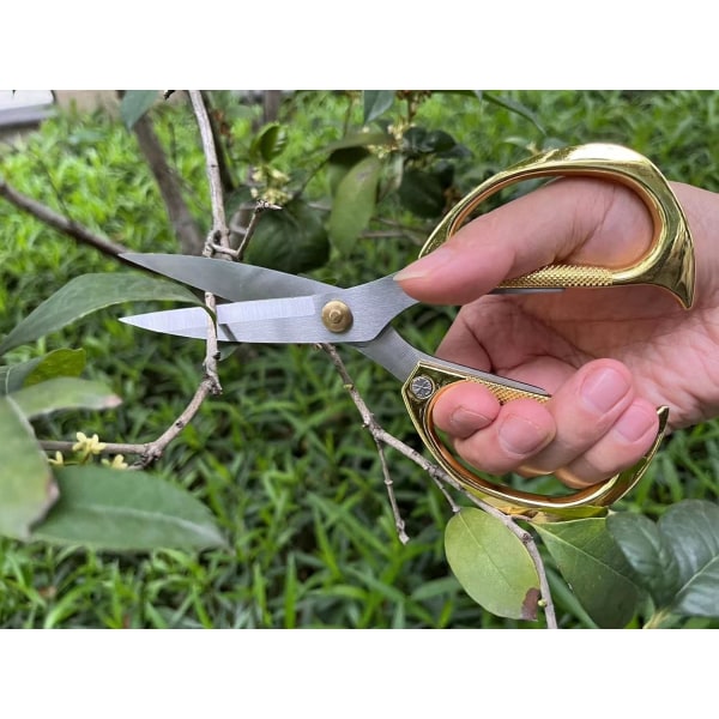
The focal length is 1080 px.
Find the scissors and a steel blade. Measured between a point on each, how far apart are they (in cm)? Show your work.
Scissors: at (386, 297), depth ≈ 37.5 cm
Steel blade: at (288, 318), depth ≈ 37.2 cm
Offset in the image plane ≈ 3.5 cm
Depth offset = 37.5 - 37.2 = 0.3 cm
Total distance = √(offset in the image plane² + depth offset²) = √(3.5² + 0.3²) = 3.5 cm
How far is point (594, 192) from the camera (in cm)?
36.0
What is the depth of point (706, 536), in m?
0.329
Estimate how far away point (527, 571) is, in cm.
32.4
